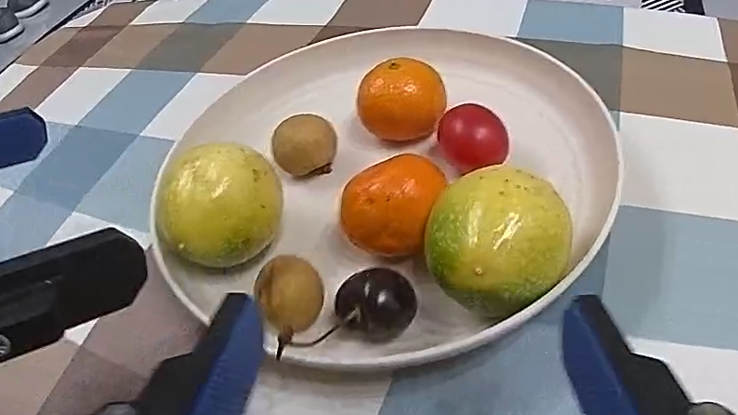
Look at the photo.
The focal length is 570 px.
the dark purple fruit, width
1.0 inches
Could you tell me how far apart the red tomato at (470,136) and the white plate at (563,136) really are?
Close to 1.9 inches.
I want the one farther from the camera, the dark purple fruit or the red tomato at (470,136).
The farther one is the red tomato.
